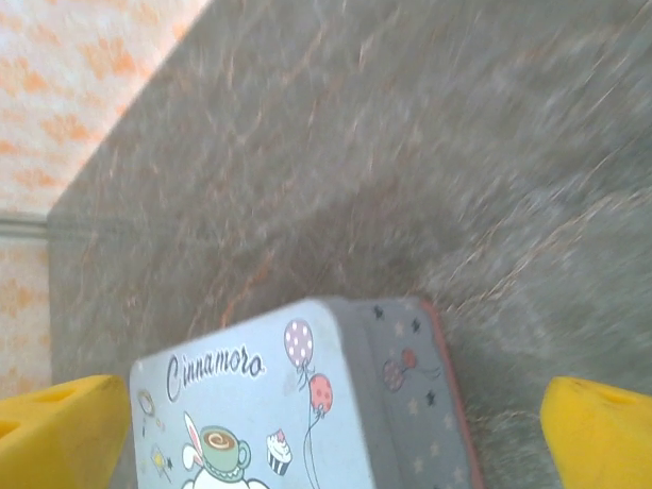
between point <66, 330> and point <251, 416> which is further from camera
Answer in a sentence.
Point <66, 330> lies farther out.

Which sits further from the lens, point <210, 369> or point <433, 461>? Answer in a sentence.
That would be point <210, 369>.

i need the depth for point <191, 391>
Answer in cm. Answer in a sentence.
That's 20.3 cm.

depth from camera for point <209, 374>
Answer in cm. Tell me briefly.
19.3 cm from the camera.

